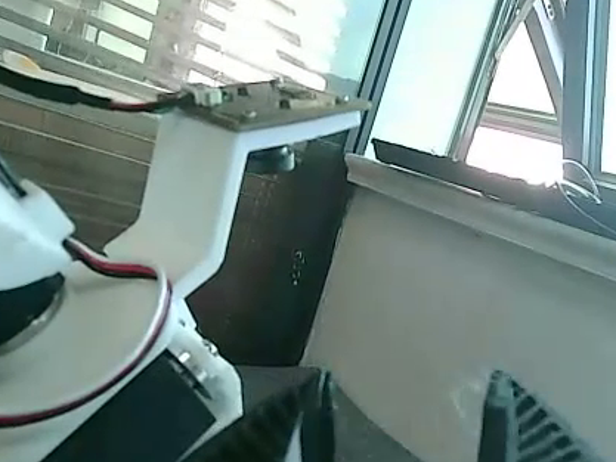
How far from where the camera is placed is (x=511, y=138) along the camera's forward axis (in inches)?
52.43

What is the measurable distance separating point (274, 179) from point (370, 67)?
17.0 cm

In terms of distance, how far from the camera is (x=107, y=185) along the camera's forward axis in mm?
692

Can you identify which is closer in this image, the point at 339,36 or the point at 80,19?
the point at 80,19

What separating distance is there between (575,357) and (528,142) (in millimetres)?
839

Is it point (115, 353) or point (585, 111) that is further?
point (585, 111)

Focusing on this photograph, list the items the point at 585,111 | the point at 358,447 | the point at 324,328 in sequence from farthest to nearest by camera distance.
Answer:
the point at 585,111
the point at 324,328
the point at 358,447

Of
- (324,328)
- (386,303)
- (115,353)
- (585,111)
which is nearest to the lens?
(115,353)

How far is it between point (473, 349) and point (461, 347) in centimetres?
1.4

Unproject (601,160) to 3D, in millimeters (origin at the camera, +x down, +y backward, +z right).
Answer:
(-108, -967, 441)

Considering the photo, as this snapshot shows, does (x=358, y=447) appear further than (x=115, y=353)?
Yes

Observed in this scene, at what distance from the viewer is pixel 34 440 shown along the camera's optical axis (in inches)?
6.35

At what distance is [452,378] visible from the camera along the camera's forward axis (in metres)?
0.632

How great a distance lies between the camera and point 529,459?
0.316ft

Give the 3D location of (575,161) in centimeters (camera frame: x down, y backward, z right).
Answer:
(-10.6, -98.0, 40.5)

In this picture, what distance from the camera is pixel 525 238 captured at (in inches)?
21.92

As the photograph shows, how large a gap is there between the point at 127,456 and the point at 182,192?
0.069 meters

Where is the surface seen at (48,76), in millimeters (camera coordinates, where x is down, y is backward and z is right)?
(-138, -637, -230)

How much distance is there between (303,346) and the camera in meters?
0.831

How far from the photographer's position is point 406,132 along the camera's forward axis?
0.825 m

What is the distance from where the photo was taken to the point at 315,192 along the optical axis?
791 mm

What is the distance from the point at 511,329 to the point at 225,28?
1.368 ft

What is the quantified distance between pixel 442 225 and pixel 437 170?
0.065 meters
